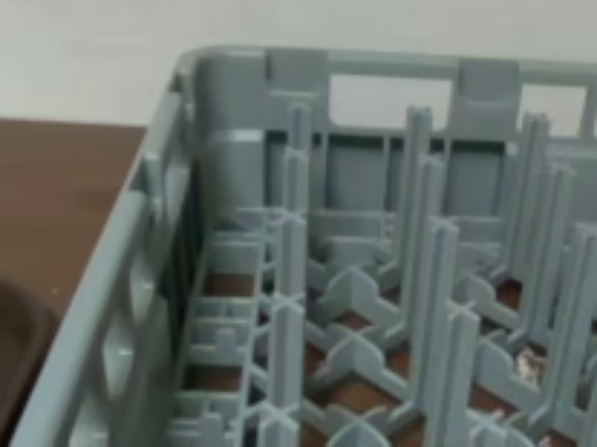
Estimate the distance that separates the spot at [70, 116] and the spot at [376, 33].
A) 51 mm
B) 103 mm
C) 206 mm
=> C) 206 mm
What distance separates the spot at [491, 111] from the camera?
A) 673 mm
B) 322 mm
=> B) 322 mm
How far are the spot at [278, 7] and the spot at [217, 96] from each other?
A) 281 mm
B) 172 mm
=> A) 281 mm
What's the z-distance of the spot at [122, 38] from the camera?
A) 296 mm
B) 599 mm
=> B) 599 mm
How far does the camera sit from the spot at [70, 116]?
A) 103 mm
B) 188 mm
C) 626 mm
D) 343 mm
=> C) 626 mm
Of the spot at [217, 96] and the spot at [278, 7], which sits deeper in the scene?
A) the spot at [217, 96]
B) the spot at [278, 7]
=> B) the spot at [278, 7]
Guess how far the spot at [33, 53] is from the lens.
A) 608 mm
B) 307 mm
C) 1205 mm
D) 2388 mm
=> A) 608 mm
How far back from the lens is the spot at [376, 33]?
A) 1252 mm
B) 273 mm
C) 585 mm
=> C) 585 mm
